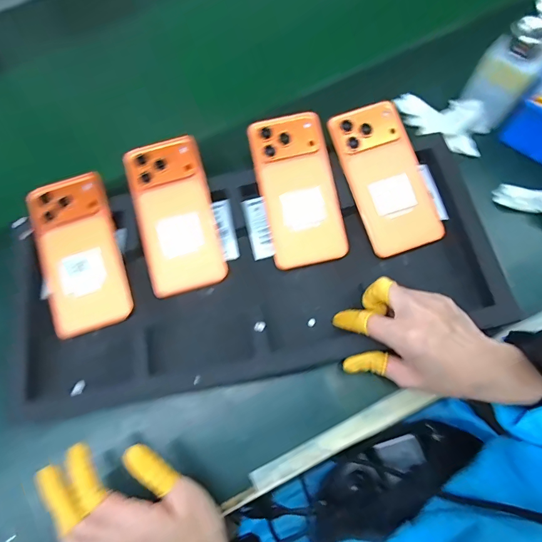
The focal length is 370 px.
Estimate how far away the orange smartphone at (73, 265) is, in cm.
38.8
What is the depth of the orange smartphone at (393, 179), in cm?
39.7
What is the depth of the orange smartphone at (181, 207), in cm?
39.5
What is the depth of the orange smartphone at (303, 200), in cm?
39.5
